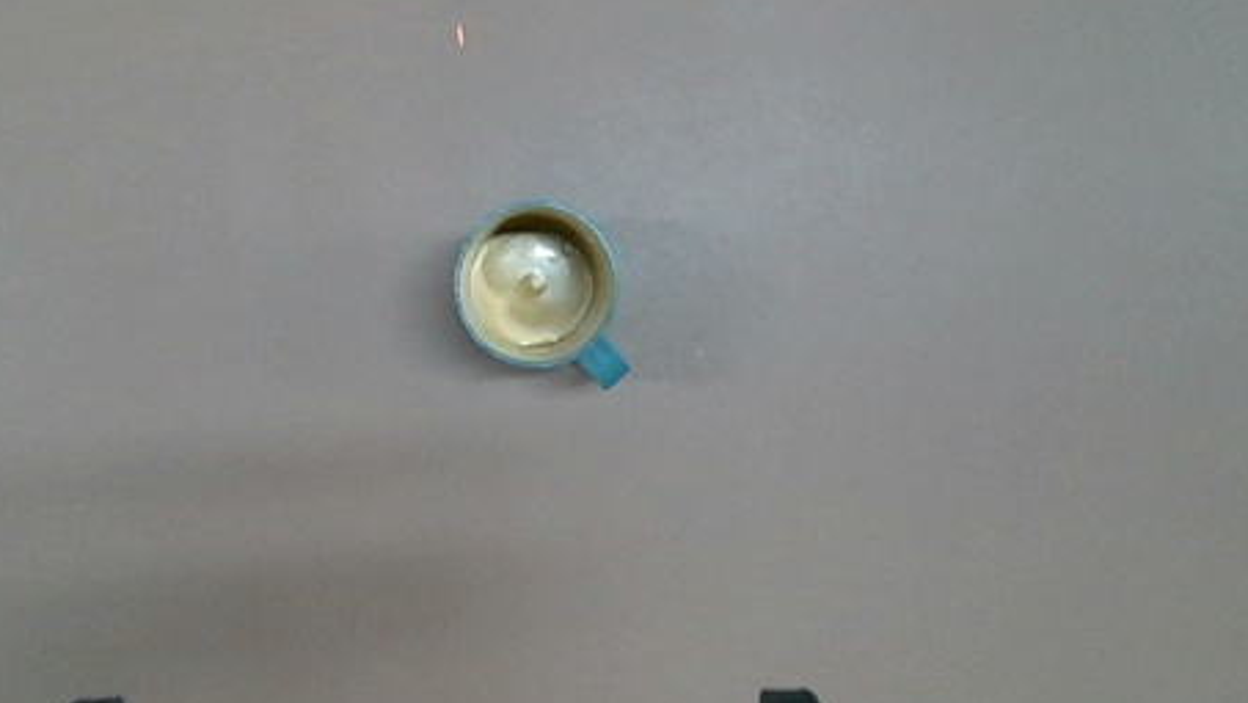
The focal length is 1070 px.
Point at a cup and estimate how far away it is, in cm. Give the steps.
Location: (538, 293)
Edge pixels: (455, 307), (614, 288)
Apparent size = √((614 − 455)² + (307 − 288)²) = 160 px
Physical size ≈ 8.9 cm
Distance = focal length × physical size ÷ apparent size = 1070 × 8.9 ÷ 160 = 59.5 cm
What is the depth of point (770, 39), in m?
0.62
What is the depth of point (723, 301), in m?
0.63
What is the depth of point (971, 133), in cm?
62.5
